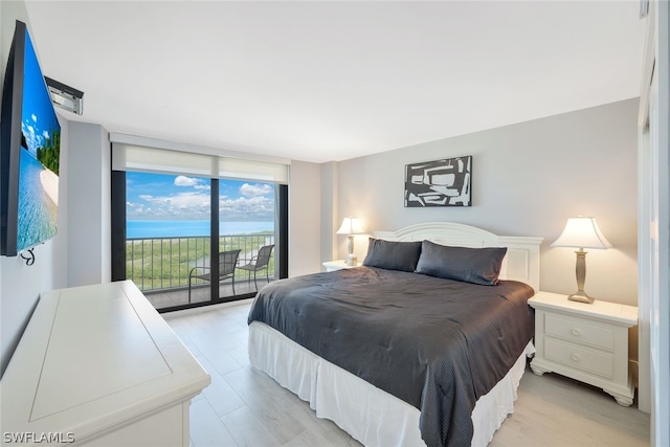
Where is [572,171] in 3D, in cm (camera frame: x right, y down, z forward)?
(224, -49, 268)

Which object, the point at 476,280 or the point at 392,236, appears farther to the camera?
the point at 392,236

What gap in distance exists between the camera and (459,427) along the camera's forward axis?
1.32 metres

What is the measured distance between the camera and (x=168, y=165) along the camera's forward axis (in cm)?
367

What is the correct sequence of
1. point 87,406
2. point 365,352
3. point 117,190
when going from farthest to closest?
point 117,190, point 365,352, point 87,406

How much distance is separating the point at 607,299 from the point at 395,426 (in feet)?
7.57

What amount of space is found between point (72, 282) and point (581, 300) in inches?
188

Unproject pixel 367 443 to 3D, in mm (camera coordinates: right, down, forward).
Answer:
(190, 1270, 1637)

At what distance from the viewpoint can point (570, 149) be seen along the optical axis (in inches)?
106

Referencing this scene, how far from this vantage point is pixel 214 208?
4.09m

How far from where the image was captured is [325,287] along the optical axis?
2.49 metres

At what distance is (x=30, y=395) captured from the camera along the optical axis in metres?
0.76

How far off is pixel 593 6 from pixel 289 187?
13.0ft

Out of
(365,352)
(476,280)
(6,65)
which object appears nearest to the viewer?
(6,65)

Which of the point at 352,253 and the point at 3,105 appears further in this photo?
the point at 352,253

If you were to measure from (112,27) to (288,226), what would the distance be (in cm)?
346

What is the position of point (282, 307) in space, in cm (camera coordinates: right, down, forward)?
(-43, 68, 230)

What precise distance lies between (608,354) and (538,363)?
0.48 meters

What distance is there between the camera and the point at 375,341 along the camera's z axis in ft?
5.40

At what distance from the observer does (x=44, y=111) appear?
1.19m

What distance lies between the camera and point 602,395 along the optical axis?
2172 mm

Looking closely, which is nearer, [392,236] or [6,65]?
[6,65]

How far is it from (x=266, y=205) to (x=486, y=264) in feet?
11.1
